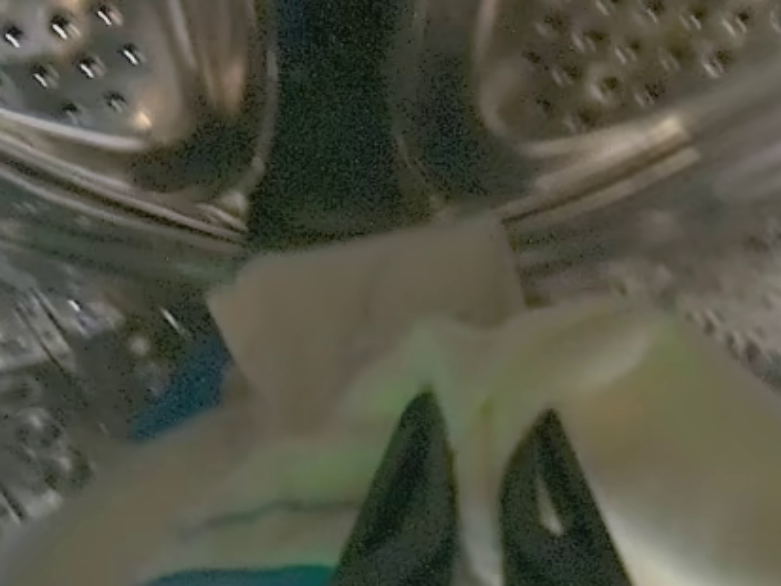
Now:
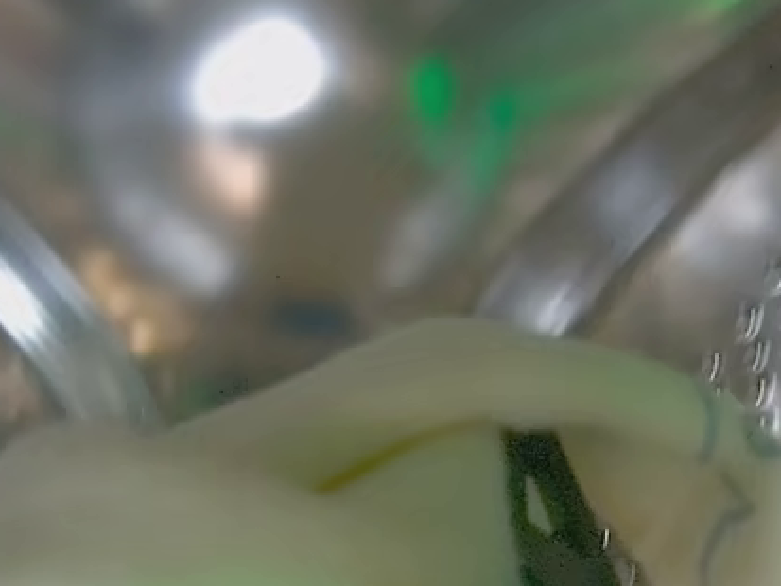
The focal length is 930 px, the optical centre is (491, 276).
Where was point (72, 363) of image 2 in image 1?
out of view
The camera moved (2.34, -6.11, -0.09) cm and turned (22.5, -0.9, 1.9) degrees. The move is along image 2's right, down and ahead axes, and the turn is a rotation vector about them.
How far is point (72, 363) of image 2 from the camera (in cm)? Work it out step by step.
Same point in image 1: out of view, so can't triangulate
Depth: about 25.9 cm
